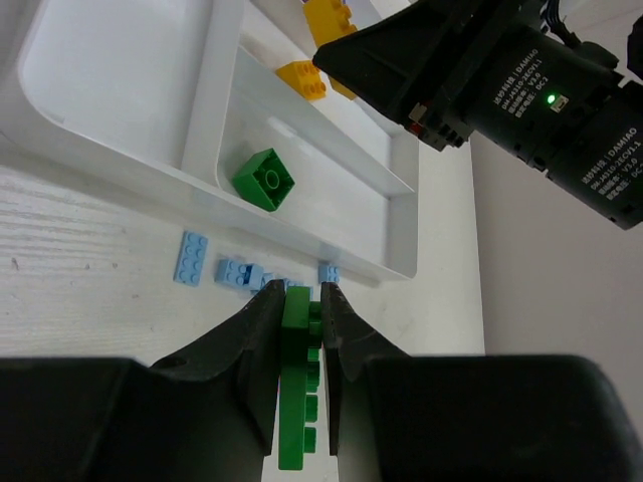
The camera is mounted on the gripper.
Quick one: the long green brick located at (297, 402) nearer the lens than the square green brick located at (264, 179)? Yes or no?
yes
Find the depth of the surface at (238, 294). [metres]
0.270 metres
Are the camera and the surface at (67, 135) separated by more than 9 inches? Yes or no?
no
